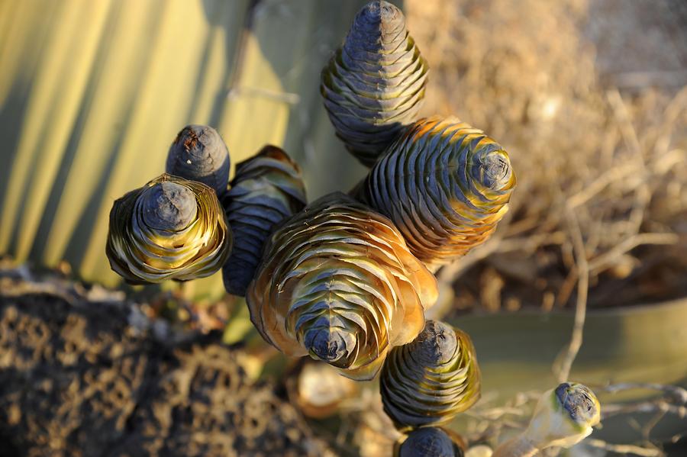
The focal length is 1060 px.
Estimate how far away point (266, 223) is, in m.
0.302
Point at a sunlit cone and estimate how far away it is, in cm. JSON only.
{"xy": [340, 288], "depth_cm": 25.9}
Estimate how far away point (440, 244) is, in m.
0.295
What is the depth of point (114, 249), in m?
0.278
